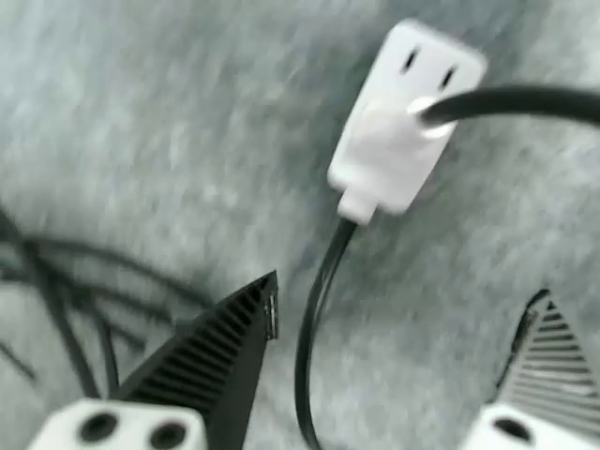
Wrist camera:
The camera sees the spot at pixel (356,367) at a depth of 16.9 centimeters.
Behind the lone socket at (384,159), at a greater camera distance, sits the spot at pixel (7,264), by 4.5 centimeters.
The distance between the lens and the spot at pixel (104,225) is 16.3 centimeters.
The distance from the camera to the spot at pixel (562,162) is 14.1 centimeters.
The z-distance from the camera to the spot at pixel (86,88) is 15.0 centimeters.
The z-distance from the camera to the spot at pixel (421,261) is 15.5 centimeters.
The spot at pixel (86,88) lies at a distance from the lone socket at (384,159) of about 10.7 centimeters.
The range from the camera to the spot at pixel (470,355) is 16.3 centimeters.
